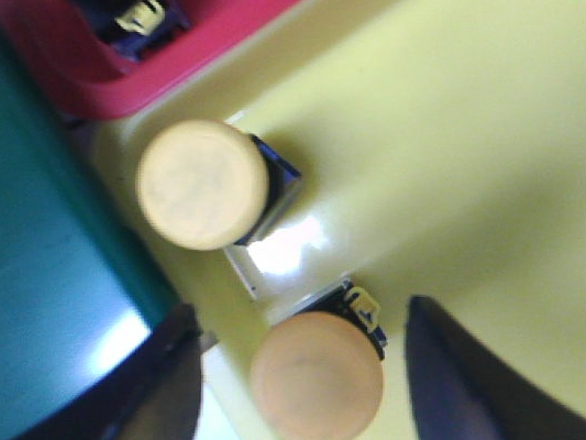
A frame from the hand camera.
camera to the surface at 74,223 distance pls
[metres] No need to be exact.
about 0.17 metres
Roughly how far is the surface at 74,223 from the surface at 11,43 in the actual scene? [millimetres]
about 68 millimetres
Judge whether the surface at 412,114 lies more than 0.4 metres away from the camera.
no
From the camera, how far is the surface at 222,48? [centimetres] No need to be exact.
about 20 centimetres
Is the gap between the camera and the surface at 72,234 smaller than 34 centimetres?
yes
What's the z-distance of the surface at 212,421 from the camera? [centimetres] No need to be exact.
about 24 centimetres
